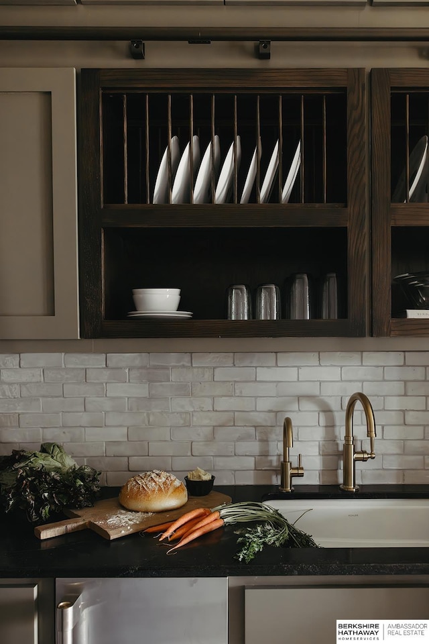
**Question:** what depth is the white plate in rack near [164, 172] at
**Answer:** approximately 2.74 m

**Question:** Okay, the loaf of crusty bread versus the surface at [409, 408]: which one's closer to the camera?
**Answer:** the loaf of crusty bread

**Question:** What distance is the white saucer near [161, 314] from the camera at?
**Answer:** approximately 2.70 m

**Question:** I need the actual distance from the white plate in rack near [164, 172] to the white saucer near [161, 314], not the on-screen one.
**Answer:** approximately 0.54 m

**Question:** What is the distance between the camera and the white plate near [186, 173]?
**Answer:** approximately 2.75 m

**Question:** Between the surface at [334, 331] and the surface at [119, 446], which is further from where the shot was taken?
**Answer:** the surface at [119, 446]

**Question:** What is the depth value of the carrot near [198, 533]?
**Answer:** approximately 2.46 m

